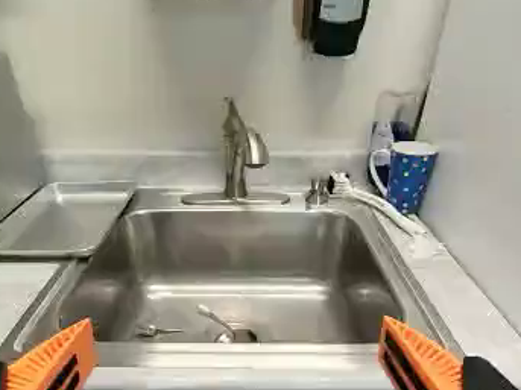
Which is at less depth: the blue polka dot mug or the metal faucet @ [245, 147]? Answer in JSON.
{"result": "metal faucet"}
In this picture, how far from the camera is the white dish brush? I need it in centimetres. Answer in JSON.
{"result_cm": 86.1}
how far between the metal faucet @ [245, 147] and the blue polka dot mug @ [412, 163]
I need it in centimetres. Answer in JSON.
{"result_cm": 35.4}
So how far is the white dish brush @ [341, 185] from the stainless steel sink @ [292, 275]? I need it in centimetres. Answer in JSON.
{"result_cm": 24.5}
